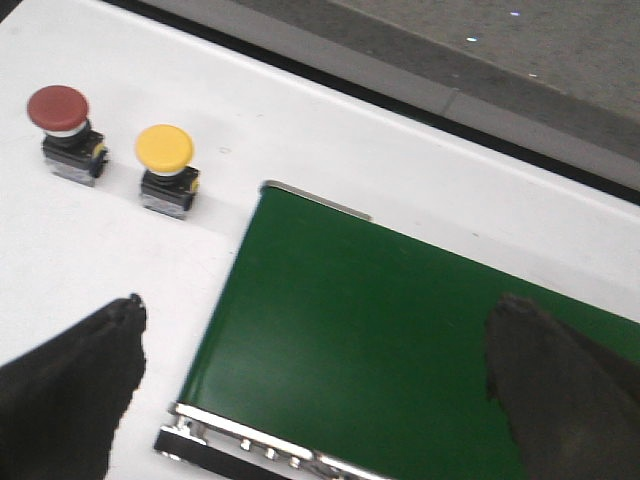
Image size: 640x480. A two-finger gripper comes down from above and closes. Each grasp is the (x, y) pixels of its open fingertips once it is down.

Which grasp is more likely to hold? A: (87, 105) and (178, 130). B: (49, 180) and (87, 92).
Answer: B

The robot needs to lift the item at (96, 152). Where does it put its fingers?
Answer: [[22, 145], [111, 123]]

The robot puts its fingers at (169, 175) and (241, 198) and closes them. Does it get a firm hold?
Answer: No

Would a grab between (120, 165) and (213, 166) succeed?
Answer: Yes

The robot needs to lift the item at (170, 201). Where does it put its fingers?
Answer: [[124, 174], [209, 167]]

